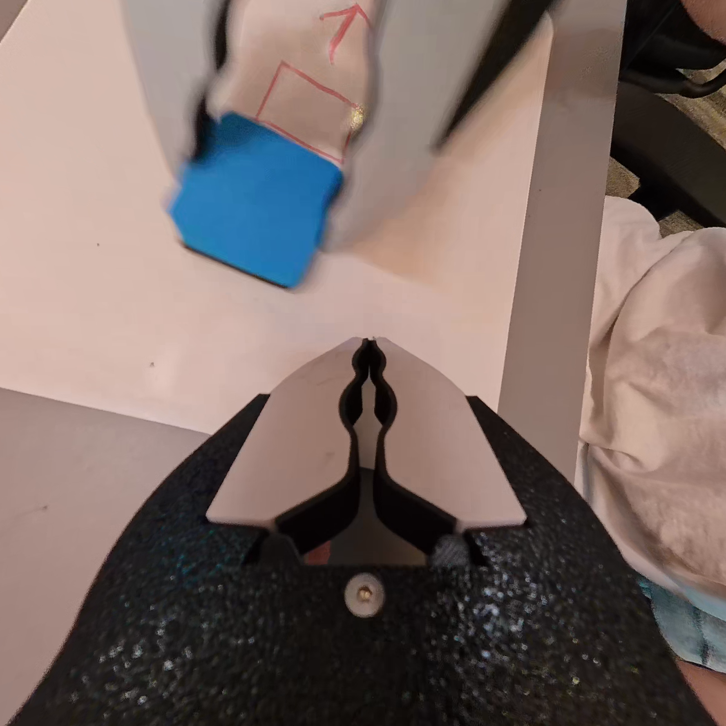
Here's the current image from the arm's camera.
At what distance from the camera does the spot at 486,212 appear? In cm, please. Around 18.4 centimetres.
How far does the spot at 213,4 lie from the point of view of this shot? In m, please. Around 0.084 metres.
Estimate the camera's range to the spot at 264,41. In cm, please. Around 15.6 centimetres.
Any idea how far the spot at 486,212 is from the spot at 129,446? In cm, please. Around 20.0 centimetres.
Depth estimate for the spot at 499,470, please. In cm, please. Around 7.2 centimetres.
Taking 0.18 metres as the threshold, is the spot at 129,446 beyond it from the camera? No.
